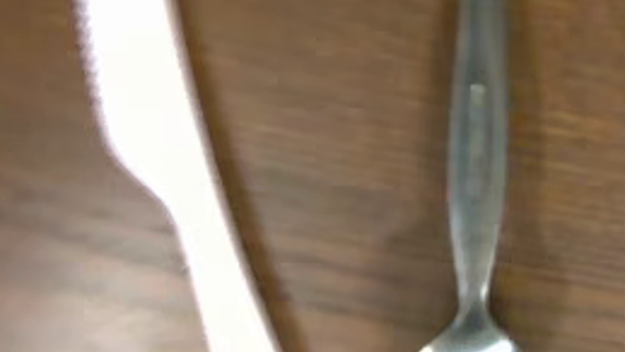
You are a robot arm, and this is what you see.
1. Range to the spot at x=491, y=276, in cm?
I'd estimate 17.6 centimeters.
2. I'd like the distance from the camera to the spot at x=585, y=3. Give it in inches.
That's 5.7 inches.
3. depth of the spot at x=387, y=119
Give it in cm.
Its depth is about 16.8 centimeters.
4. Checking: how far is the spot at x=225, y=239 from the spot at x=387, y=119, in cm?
About 5.1 centimeters, straight-line.
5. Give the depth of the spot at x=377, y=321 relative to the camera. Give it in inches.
About 7.5 inches.
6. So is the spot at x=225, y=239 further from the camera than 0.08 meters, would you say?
yep
